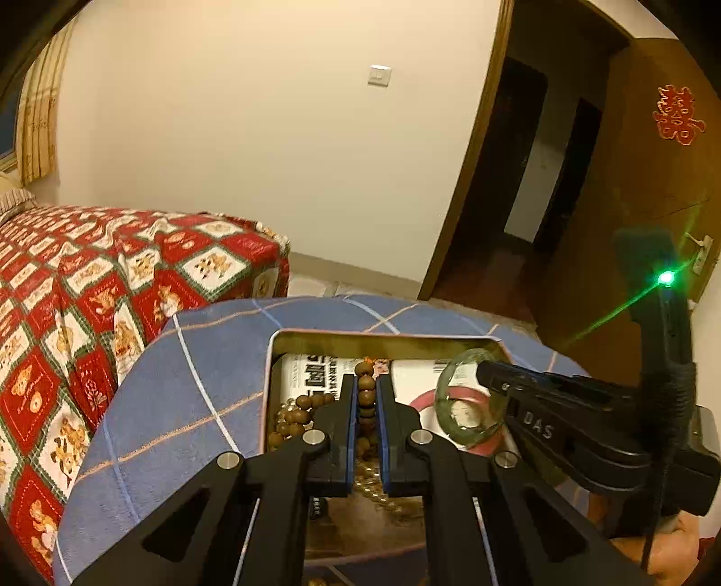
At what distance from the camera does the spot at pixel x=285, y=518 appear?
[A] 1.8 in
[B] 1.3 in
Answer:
[A] 1.8 in
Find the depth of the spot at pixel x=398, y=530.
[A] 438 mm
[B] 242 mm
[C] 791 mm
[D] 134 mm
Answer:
[D] 134 mm
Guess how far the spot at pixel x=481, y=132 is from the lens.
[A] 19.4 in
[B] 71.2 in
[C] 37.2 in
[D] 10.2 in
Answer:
[C] 37.2 in
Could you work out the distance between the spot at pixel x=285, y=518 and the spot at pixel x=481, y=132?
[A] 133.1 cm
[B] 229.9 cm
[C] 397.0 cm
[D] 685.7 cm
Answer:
[A] 133.1 cm
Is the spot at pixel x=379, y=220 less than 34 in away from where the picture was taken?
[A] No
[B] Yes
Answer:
[A] No
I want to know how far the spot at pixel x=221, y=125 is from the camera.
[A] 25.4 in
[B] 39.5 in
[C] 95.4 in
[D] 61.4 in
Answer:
[B] 39.5 in
